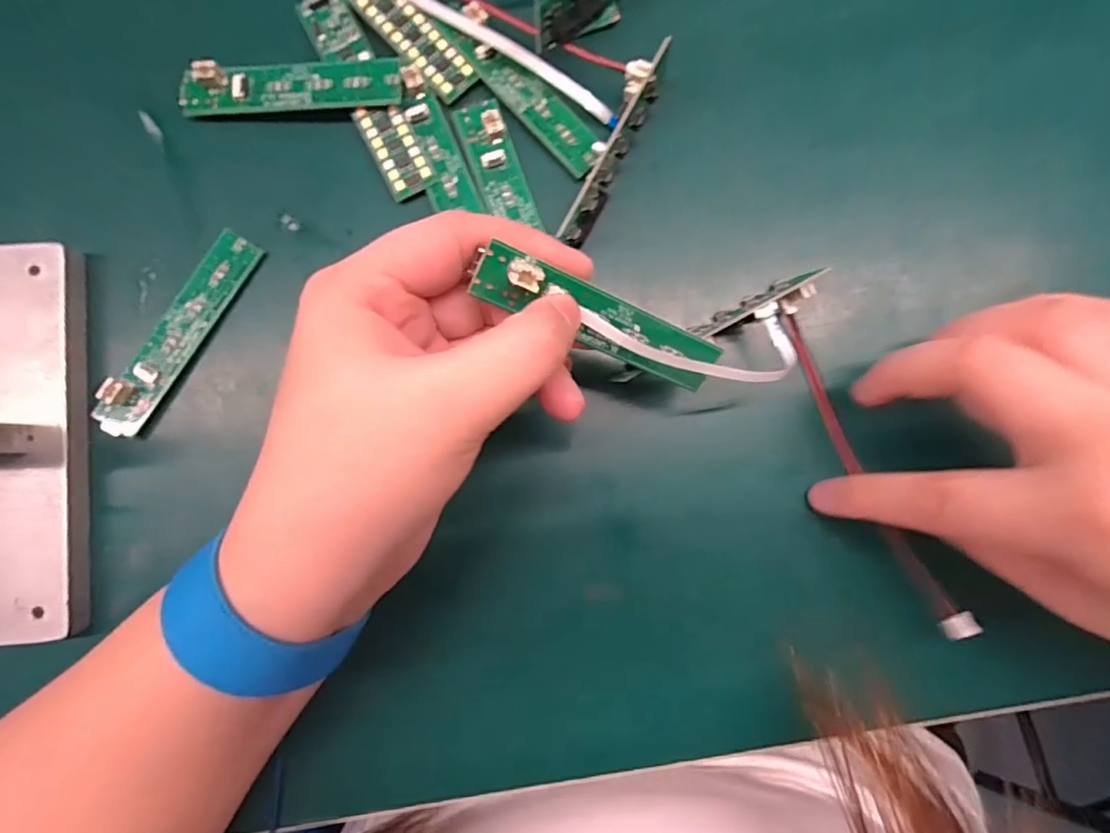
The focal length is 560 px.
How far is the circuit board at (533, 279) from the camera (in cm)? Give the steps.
Edges: (475, 269), (705, 377)
Actual size ≈ 7.7 cm
Size in the image = √((705 − 475)² + (377 − 269)²) = 254 px
Distance from the camera = focal length × actual size ÷ size in the image = 560 × 7.7 ÷ 254 = 17.0 cm
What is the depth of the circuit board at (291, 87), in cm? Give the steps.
Edges: (178, 89), (403, 86)
Actual size ≈ 8.3 cm
Size in the image = √((403 − 178)² + (89 − 86)²) = 225 px
Distance from the camera = focal length × actual size ÷ size in the image = 560 × 8.3 ÷ 225 = 20.7 cm
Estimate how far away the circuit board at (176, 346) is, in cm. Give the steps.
Edges: (241, 236), (104, 432)
Actual size ≈ 8.7 cm
Size in the image = √((241 − 104)² + (432 − 236)²) = 239 px
Distance from the camera = focal length × actual size ÷ size in the image = 560 × 8.7 ÷ 239 = 20.4 cm
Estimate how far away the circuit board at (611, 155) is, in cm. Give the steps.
Edges: (669, 36), (568, 245)
Actual size ≈ 8.5 cm
Size in the image = √((669 − 568)² + (245 − 36)²) = 232 px
Distance from the camera = focal length × actual size ÷ size in the image = 560 × 8.5 ÷ 232 = 20.5 cm
